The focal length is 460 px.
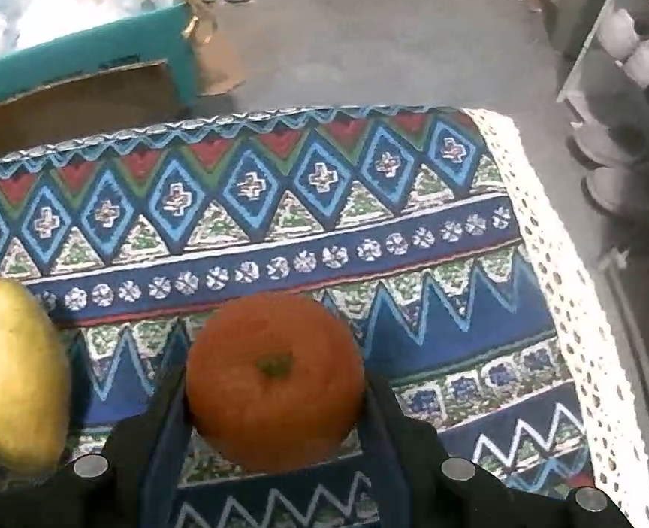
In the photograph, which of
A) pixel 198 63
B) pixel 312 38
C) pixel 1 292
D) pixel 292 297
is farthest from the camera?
pixel 312 38

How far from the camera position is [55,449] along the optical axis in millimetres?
149

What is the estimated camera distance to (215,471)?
0.579 ft

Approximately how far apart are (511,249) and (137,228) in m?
0.185

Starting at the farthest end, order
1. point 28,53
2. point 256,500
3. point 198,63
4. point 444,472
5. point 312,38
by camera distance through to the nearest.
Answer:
point 312,38 → point 198,63 → point 28,53 → point 256,500 → point 444,472

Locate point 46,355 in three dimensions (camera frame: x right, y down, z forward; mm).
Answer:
(-103, 34, 148)

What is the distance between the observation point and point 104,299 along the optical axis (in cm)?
20.2

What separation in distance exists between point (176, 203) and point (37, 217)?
0.248ft

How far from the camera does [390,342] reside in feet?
0.676

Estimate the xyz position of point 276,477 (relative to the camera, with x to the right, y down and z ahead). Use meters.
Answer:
(-0.018, 0.088, 0.176)

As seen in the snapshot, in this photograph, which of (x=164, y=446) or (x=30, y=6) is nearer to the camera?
(x=164, y=446)

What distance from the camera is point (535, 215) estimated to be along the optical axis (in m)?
0.224

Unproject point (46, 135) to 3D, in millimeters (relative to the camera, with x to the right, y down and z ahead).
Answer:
(-273, -130, 388)

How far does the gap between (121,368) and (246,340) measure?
120 millimetres

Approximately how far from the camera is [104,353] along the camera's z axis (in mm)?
193

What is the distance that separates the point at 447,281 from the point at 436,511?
6.14 inches

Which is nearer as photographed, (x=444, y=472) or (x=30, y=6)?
(x=444, y=472)

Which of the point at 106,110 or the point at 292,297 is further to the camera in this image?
the point at 106,110

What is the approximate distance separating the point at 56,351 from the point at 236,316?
0.318ft

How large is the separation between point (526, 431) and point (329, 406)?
0.125 meters

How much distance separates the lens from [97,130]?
0.417m

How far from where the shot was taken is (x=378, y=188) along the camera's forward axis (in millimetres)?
231

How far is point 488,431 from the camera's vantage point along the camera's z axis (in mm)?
181
